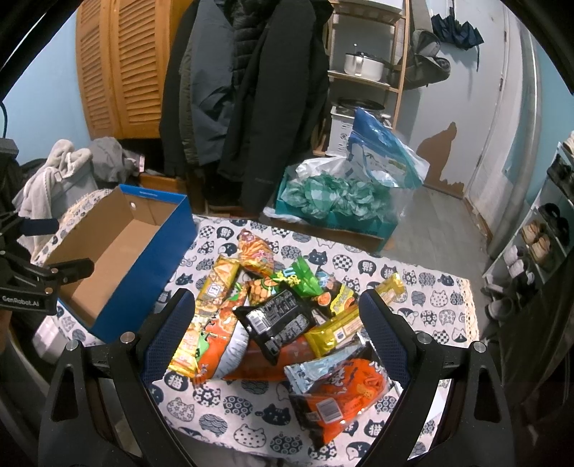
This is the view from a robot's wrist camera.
range pixel column 126, row 348 to pixel column 227, row 86 (centimetres):
70.7
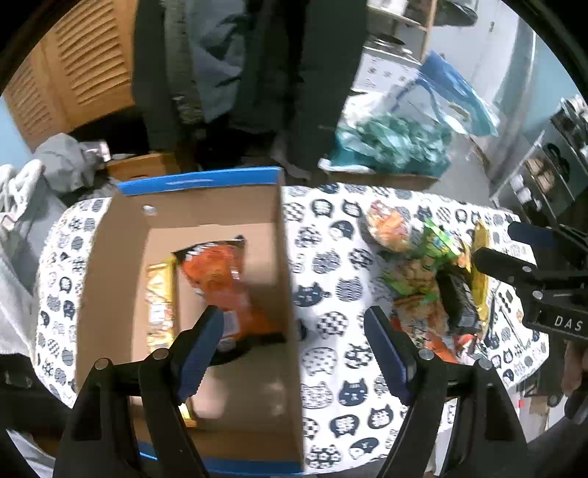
range pixel column 471, row 187 to pixel column 273, row 252 (centimetres):
133.9
